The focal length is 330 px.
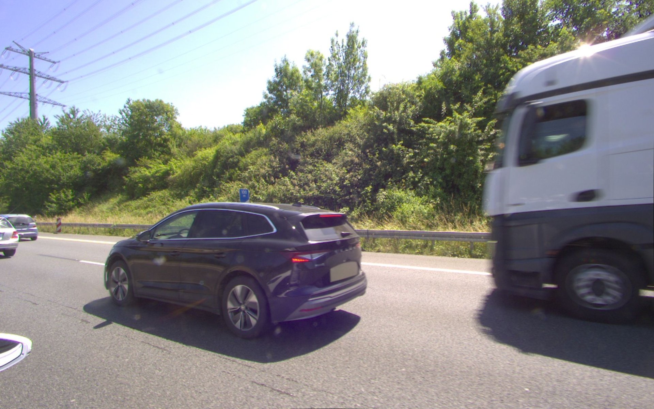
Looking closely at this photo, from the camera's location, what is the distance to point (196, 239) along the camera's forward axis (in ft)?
14.9

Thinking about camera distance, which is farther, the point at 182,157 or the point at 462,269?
the point at 182,157

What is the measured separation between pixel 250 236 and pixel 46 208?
43252 mm

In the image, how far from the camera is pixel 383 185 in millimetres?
18125

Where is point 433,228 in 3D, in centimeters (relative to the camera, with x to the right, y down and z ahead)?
(440, 69, 1381)

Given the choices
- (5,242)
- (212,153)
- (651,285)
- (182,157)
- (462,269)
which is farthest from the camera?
(182,157)

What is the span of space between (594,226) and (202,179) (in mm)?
27198

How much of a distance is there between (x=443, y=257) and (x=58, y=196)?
4205cm

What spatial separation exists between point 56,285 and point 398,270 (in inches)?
301

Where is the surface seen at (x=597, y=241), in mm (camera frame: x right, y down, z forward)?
(3633, 396, 4493)

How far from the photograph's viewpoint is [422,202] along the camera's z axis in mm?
14863

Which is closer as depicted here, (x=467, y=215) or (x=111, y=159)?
(x=467, y=215)

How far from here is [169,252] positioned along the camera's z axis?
4.70 metres

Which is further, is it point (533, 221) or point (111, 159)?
point (111, 159)

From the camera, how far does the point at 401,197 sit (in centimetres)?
1535

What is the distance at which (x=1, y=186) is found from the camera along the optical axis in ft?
157

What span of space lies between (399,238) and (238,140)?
20.5 m

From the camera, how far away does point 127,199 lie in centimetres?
3130

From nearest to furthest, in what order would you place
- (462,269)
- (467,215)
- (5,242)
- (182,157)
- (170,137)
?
(462,269), (5,242), (467,215), (182,157), (170,137)

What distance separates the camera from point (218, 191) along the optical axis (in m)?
25.0

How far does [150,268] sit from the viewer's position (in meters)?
4.86

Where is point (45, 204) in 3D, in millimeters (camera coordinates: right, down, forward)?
(-30853, -663, 36554)

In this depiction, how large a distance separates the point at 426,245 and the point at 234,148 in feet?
65.4
